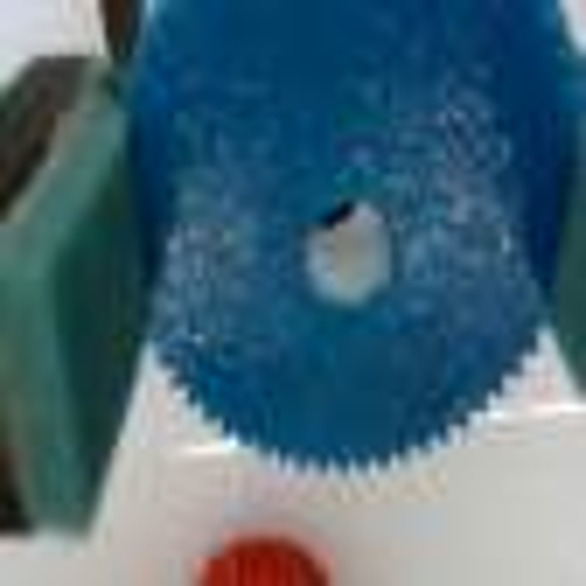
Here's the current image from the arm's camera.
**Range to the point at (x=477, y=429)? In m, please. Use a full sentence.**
The point at (x=477, y=429) sits 0.34 m from the camera.

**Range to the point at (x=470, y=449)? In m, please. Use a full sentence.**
The point at (x=470, y=449) sits 0.35 m from the camera.

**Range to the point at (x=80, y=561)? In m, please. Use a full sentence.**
The point at (x=80, y=561) sits 0.40 m from the camera.

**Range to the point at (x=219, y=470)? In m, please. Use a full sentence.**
The point at (x=219, y=470) sits 0.37 m from the camera.

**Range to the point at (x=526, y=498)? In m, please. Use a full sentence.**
The point at (x=526, y=498) sits 0.36 m from the camera.

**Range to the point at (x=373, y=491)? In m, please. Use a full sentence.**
The point at (x=373, y=491) sits 0.36 m from the camera.

